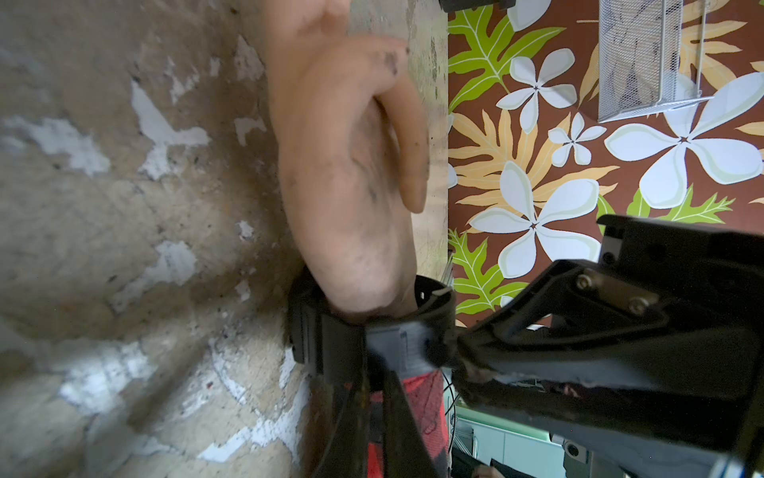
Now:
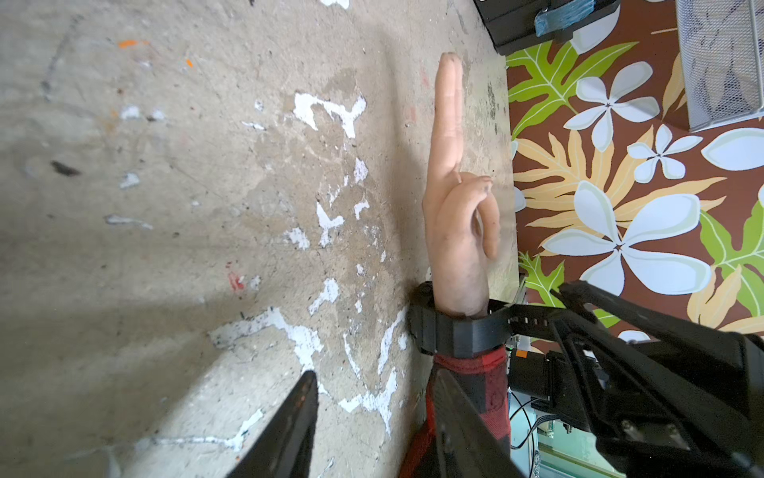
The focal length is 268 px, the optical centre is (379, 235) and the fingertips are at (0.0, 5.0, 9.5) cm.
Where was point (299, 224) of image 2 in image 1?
[71, 113]
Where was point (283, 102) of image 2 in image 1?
out of view
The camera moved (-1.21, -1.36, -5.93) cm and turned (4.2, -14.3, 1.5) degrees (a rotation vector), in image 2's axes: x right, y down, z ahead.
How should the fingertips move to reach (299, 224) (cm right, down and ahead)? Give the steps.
In image 1: (71, 113)
Lens distortion: small
With the camera's turn undone = (71, 113) rotated by (-4.2, 14.3, -1.5) degrees = (197, 163)
Parallax in x = 197 - 299 = -102 px
Pixels from centre = 197 - 379 = -182 px
Depth = (focal length * move right - pixels from centre * move ahead) / parallax = (268 * (-1.21) - (-182) * (-5.93)) / (-102) = (-324.28 - 1079.26) / (-102) = -1403.54 / (-102) = 13.8 cm
Right of the camera = (x - centre x) * depth / focal length = (299 - 379) * 13.8 / 268 = -4.1 cm
Down from the camera = (y - centre y) * depth / focal length = (224 - 235) * 13.8 / 268 = -0.6 cm
Offset = (right, down, depth) - fingertips = (-4.1, -0.6, 13.8) - (0.0, 5.0, 9.5) = (-4.1, -5.6, 4.3) cm
If I closed now, would that point be between the fingertips? no
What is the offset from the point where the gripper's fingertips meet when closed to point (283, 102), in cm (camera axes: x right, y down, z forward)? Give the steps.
In image 1: out of view, so can't triangulate
Estimated depth ~ 13.0 cm
Right of the camera ~ -4.7 cm
Down from the camera ~ -6.0 cm
Offset = (right, down, depth) - fingertips = (-4.7, -6.0, 13.0) - (0.0, 5.0, 9.5) = (-4.7, -11.0, 3.5) cm
If I closed now, would that point be between the fingertips? no
